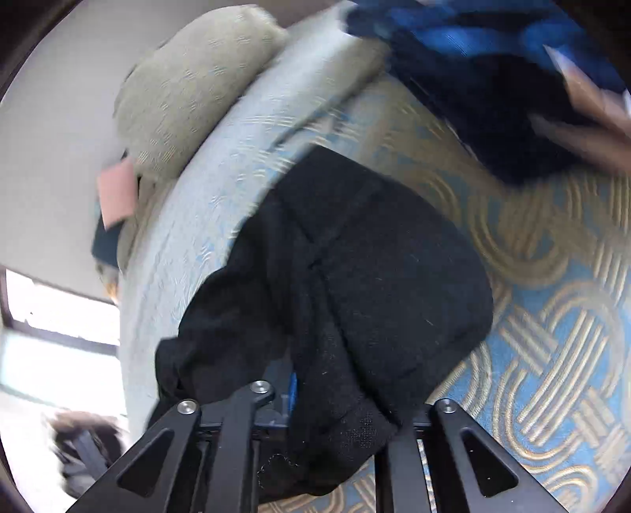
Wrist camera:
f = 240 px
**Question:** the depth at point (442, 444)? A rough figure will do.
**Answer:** Close to 0.05 m.

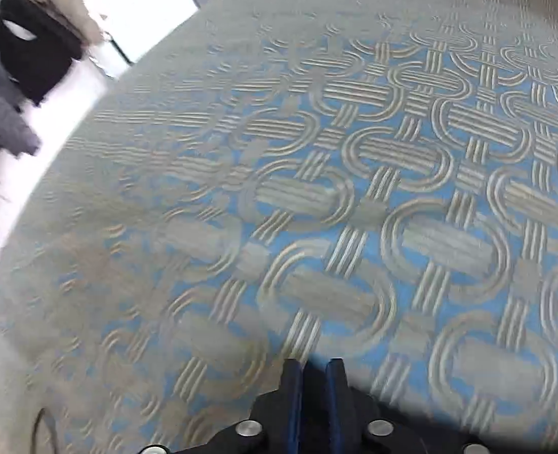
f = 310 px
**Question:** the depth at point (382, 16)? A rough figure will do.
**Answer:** Close to 0.35 m.

